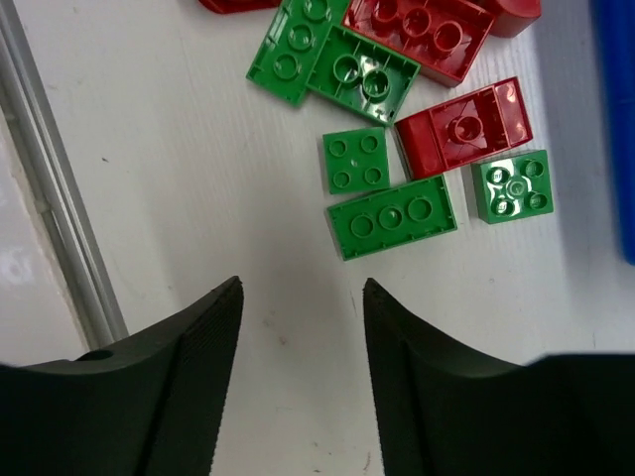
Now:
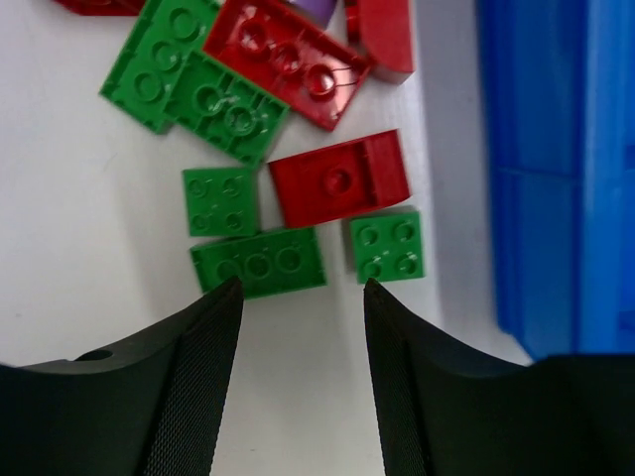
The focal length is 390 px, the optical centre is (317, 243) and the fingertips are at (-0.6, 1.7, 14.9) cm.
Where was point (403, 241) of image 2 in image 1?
[533, 177]
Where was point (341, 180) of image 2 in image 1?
[468, 129]
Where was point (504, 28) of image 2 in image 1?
out of view
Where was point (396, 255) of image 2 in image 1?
[526, 191]
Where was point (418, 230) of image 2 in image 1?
[546, 166]
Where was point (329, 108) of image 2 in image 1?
[456, 63]
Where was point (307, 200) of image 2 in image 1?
[437, 150]
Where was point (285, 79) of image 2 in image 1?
[414, 43]
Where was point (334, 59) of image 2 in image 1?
[460, 18]
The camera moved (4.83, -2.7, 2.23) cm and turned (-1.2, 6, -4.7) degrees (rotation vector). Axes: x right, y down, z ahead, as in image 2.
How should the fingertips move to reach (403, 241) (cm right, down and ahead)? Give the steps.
In image 1: (533, 177)
Lens distortion: small
Without the rotation = (533, 177) rotated by (1.2, -6, 4.7) degrees = (488, 188)
Disparity in x = 488 - 403 = 85 px
Pixels from centre = 488 - 317 = 171 px
Depth = (focal length · move right - pixels from centre · move ahead) / disparity = (390 · 4.83 - 171 · 2.23) / 85 = (1883.7 - 381.33) / 85 = 1502.37 / 85 = 17.7 cm
Right of the camera = (x - centre x) · depth / focal length = (403 - 317) · 17.7 / 390 = 3.9 cm
Down from the camera = (y - centre y) · depth / focal length = (241 - 243) · 17.7 / 390 = -0.1 cm
From the fingertips = (right, down, depth) - fingertips = (3.9, -0.1, 17.7) - (-0.6, 1.7, 14.9) = (4.5, -1.8, 2.8) cm
Would the fingertips close on that exact spot? no
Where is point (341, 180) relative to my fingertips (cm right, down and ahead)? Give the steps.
In image 1: (468, 129)
Lens distortion: small
Without the rotation = (468, 129) rotated by (1.2, -6, 4.7) degrees = (432, 135)
Disparity in x = 432 - 341 = 91 px
Pixels from centre = 432 - 317 = 115 px
Depth = (focal length · move right - pixels from centre · move ahead) / disparity = (390 · 4.83 - 115 · 2.23) / 91 = (1883.7 - 256.45) / 91 = 1627.25 / 91 = 17.9 cm
Right of the camera = (x - centre x) · depth / focal length = (341 - 317) · 17.9 / 390 = 1.1 cm
Down from the camera = (y - centre y) · depth / focal length = (180 - 243) · 17.9 / 390 = -2.9 cm
From the fingertips = (right, down, depth) - fingertips = (1.1, -2.9, 17.9) - (-0.6, 1.7, 14.9) = (1.7, -4.6, 3.0) cm
Would the fingertips close on that exact spot? no
